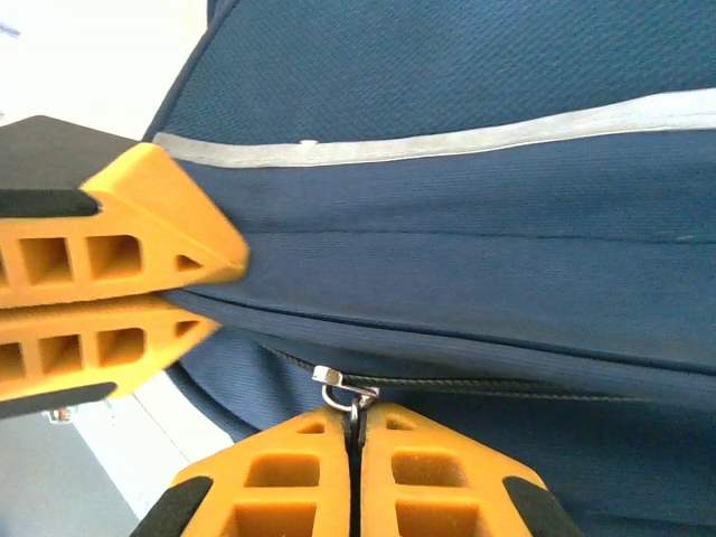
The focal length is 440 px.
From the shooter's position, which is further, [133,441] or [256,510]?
[133,441]

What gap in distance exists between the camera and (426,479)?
73mm

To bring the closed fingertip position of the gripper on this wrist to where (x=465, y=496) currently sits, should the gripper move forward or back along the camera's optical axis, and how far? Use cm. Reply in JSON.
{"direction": "back", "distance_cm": 3.5}

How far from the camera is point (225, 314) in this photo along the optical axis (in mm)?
98

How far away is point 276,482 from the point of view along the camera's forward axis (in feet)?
0.240

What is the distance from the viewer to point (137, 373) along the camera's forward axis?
0.090m

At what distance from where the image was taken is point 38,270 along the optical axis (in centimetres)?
8.0

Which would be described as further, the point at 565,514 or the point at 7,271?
the point at 7,271

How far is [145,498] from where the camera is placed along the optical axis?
36.5 centimetres

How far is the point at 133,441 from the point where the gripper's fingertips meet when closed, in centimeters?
35.8

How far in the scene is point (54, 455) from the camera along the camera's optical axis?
0.448 m

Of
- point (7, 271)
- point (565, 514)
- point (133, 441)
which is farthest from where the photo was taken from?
point (133, 441)

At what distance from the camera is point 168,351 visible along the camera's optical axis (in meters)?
0.091

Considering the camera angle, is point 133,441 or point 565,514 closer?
point 565,514

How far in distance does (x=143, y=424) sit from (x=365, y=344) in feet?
1.157

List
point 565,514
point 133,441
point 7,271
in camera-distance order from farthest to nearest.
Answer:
point 133,441, point 7,271, point 565,514

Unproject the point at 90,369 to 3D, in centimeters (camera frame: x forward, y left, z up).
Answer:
(8.7, 5.4, -2.0)

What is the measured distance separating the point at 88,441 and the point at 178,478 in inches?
17.40

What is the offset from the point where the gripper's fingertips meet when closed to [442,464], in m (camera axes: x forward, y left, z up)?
(-0.022, -0.013, 0.003)

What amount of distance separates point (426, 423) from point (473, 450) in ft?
0.037

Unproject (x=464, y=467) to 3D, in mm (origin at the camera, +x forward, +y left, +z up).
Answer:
(67, -16, -31)

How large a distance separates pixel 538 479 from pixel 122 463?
1.378 feet

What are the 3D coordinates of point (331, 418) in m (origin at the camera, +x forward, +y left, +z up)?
(0.082, 0.005, -0.029)

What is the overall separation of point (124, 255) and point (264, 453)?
0.169 feet

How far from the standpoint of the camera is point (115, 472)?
38.7cm

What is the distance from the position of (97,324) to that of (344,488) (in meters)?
0.058

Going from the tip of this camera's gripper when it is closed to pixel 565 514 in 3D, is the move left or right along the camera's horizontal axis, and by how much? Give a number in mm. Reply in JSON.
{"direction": "right", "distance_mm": 25}
